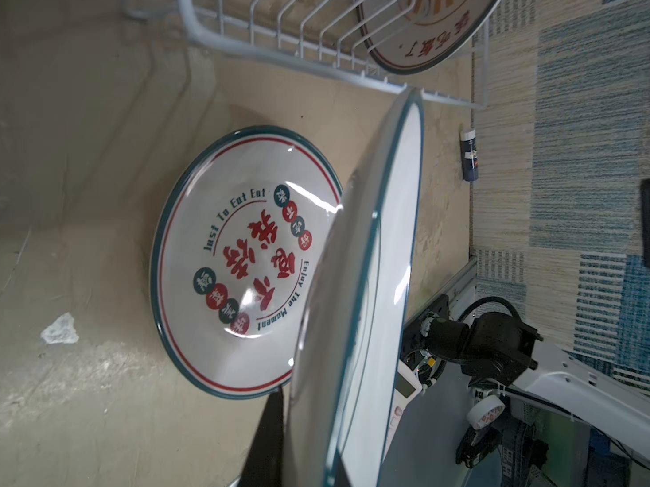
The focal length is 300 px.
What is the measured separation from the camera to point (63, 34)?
0.146m

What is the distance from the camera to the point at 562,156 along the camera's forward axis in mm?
630

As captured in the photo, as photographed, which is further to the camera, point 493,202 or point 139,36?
point 493,202

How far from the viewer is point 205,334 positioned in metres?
0.205

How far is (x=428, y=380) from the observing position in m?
0.569

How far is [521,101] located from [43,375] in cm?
81.9

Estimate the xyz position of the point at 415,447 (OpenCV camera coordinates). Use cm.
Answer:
(15.8, 34.3, 55.7)

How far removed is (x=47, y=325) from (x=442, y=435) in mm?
725

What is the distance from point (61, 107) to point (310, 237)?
0.205 meters

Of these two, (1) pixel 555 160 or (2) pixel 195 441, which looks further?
(1) pixel 555 160

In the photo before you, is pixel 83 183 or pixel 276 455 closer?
pixel 276 455

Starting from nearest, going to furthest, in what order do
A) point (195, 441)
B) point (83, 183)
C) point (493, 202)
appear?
point (83, 183), point (195, 441), point (493, 202)

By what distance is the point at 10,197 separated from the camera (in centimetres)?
13.5

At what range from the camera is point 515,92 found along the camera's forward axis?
65.0 centimetres

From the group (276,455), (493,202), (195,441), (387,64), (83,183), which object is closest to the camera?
(276,455)

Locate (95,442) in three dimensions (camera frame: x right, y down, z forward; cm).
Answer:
(-14.4, 11.7, 17.4)

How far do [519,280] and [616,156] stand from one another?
27.5 centimetres

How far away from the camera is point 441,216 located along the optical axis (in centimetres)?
58.0

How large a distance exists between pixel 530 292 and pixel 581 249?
127 millimetres

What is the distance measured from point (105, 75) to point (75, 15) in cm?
2.9

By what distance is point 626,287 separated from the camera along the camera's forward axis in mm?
617

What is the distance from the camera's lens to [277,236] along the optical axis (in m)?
0.261

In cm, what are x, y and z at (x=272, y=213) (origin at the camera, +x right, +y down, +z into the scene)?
(-4.7, -2.5, 25.4)
